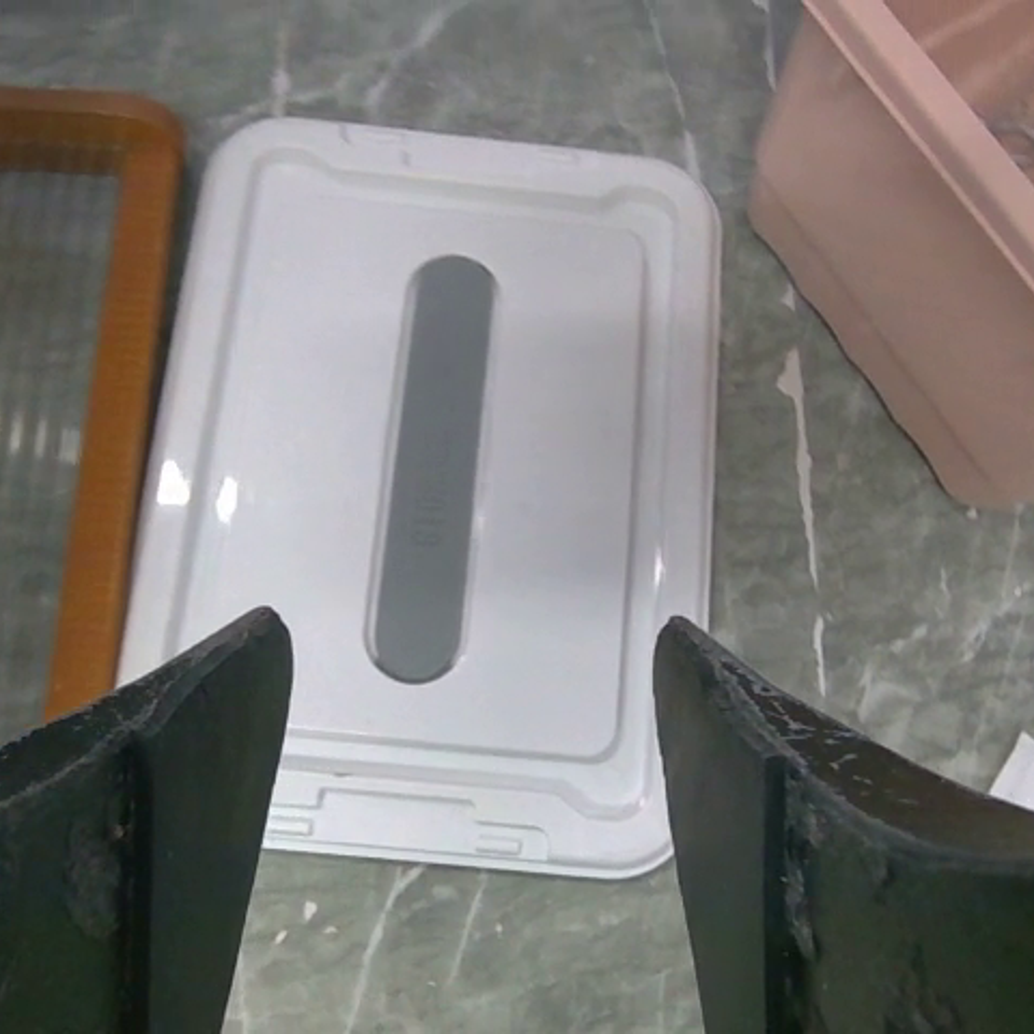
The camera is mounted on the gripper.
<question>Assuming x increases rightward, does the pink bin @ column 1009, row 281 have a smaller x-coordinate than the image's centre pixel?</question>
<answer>No</answer>
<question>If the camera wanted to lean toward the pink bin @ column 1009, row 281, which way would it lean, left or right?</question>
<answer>Right</answer>
